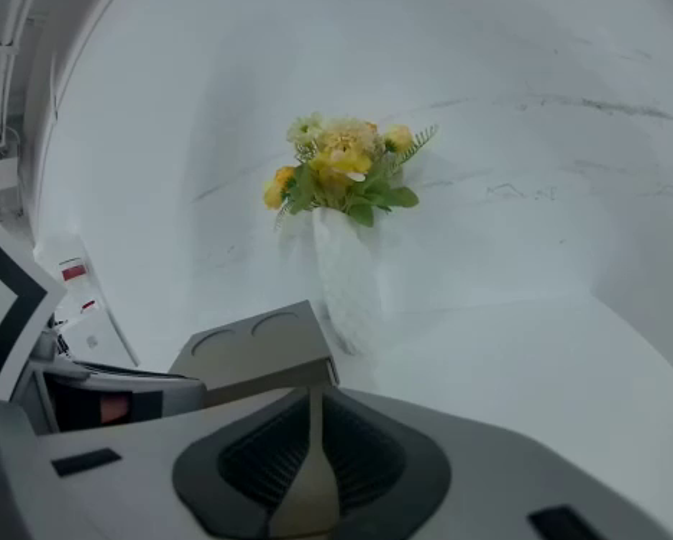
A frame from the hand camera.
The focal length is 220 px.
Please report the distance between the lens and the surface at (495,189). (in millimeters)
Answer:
about 265 mm
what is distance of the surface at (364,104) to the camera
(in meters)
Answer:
about 0.275 m
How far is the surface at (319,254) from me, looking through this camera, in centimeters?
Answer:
about 25.3 cm
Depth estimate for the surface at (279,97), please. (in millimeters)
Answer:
about 298 mm
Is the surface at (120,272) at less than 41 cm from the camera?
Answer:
no
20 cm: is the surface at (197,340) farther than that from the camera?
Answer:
yes
